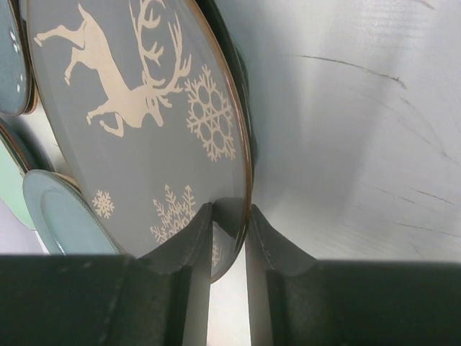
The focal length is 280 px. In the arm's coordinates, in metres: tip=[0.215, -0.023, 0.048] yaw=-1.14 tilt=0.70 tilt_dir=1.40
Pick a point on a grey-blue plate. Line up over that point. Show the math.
Grey-blue plate: at (68, 226)
Going straight down, the gripper lands at: (261, 183)
Offset right in the image ≈ -0.257 m
Offset up in the image ≈ -0.137 m
Image right, in the arm's axes = (cos(yaw), sin(yaw)) = (cos(-1.14), sin(-1.14)) = (0.418, -0.909)
Image up, in the arm's axes = (-sin(yaw), cos(yaw)) = (0.909, 0.418)
Move = offset right * image right + offset up * image up = -0.257 * (0.418, -0.909) + (-0.137) * (0.909, 0.418) = (-0.232, 0.176) m
New position = tip + move = (0.215, -0.023) + (-0.232, 0.176) = (-0.017, 0.153) m
Length of the move = sqrt((-0.232)^2 + 0.176^2) = 0.291 m
Lined up before the move (within 0.02 m)? 0.291 >= 0.02, so no
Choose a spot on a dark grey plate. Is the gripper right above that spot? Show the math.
Dark grey plate: at (149, 129)
Going straight down, the gripper lands at: (261, 183)
Offset right in the image ≈ -0.061 m
Offset up in the image ≈ 0.031 m
Image right, in the arm's axes = (cos(yaw), sin(yaw)) = (cos(-1.14), sin(-1.14)) = (0.418, -0.909)
Image up, in the arm's axes = (-sin(yaw), cos(yaw)) = (0.909, 0.418)
Move = offset right * image right + offset up * image up = -0.061 * (0.418, -0.909) + 0.031 * (0.909, 0.418) = (0.003, 0.068) m
New position = tip + move = (0.215, -0.023) + (0.003, 0.068) = (0.218, 0.045) m
Length of the move = sqrt(0.003^2 + 0.068^2) = 0.068 m
Lined up (within 0.02 m)? 0.068 >= 0.02, so no
